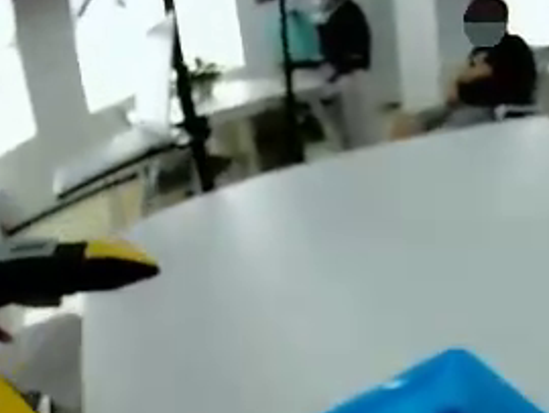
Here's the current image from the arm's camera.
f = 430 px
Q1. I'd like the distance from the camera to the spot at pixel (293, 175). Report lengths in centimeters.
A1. 82cm

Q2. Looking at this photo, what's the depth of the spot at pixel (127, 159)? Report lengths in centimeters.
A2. 79cm

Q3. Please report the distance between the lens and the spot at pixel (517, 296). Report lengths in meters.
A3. 0.36m

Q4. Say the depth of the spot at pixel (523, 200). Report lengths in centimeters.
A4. 55cm

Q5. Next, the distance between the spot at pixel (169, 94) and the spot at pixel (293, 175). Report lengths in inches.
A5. 11in

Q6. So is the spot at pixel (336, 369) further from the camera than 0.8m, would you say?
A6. no

